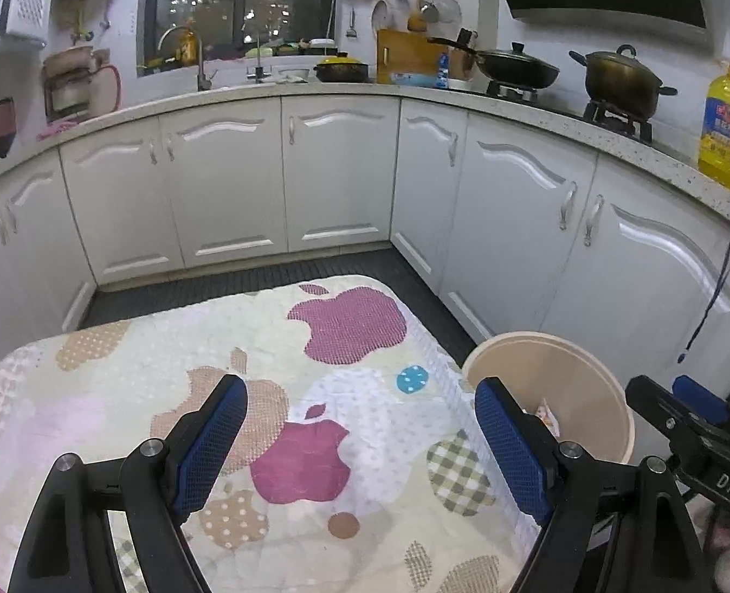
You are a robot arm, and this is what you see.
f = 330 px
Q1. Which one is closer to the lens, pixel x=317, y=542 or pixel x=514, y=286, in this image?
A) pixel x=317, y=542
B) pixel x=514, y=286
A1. A)

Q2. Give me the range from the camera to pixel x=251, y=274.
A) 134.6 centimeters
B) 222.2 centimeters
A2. A)

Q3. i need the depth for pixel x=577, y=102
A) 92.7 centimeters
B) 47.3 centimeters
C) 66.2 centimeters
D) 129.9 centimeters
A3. A)

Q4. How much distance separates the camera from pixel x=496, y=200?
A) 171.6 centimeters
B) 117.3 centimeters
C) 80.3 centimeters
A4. C)

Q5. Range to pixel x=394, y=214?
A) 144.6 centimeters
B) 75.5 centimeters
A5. A)

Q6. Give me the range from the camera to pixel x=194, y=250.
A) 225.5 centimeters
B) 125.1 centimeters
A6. B)

